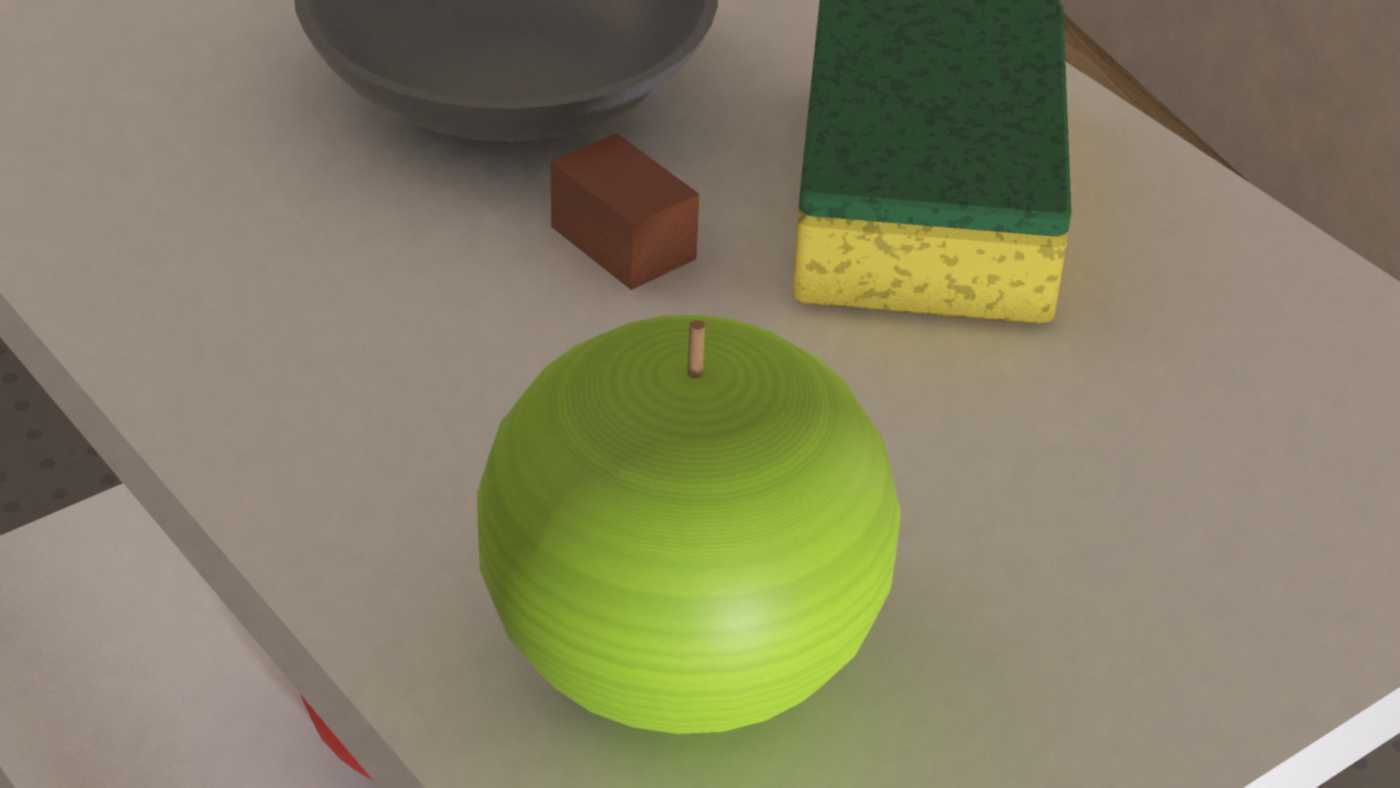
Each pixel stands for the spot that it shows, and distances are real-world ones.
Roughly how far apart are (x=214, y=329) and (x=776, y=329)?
0.116 metres

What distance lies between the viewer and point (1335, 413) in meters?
0.507

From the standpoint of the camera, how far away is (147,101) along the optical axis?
57.6 centimetres

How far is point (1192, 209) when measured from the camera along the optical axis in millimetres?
559

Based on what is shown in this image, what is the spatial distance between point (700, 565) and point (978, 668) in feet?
0.261

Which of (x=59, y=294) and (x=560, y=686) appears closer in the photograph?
(x=560, y=686)

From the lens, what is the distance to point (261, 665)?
736 mm

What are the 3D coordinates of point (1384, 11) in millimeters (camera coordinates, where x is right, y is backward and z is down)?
(735, -2675, -411)

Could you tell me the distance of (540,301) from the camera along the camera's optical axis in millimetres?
525

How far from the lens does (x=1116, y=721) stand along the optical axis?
1.445 feet

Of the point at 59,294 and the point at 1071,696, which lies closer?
the point at 1071,696

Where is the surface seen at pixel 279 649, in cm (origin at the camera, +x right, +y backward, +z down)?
(-7.7, -45.9, 4.7)

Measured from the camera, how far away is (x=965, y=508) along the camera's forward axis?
0.481 m

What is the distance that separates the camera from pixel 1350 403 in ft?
1.672

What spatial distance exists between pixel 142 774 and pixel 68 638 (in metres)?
0.060

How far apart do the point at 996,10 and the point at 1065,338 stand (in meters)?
0.087

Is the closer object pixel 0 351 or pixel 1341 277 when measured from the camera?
pixel 1341 277

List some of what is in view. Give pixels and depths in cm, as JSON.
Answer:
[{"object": "block", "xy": [624, 210], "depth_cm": 52.1}]
